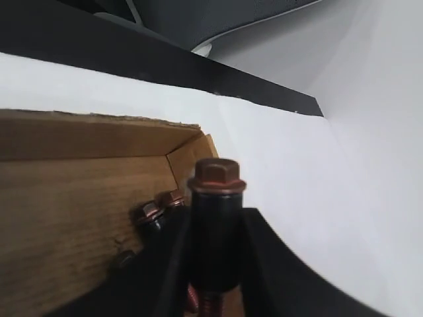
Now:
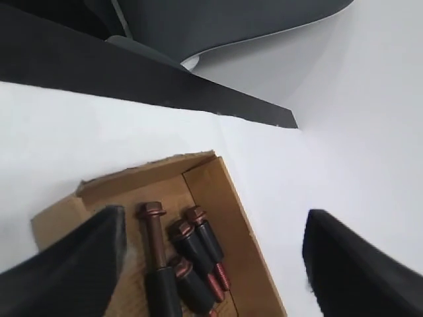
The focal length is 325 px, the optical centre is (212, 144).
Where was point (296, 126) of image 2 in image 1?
[321, 114]
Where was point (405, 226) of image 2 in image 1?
out of view
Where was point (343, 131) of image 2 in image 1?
[372, 116]
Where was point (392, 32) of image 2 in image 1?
out of view
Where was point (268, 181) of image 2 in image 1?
[280, 169]
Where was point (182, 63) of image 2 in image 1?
[191, 52]
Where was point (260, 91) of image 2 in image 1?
[279, 79]
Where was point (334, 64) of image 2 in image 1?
[360, 42]
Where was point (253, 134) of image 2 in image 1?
[262, 118]
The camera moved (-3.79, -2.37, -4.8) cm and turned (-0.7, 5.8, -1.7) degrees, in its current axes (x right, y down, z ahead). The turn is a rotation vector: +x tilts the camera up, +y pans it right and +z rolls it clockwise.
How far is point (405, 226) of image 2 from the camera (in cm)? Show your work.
Match in image 1: out of view, so can't triangulate
Depth by eye: about 63.2 cm
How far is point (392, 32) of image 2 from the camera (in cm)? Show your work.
Match in image 1: out of view, so can't triangulate
Depth by eye: about 64.2 cm
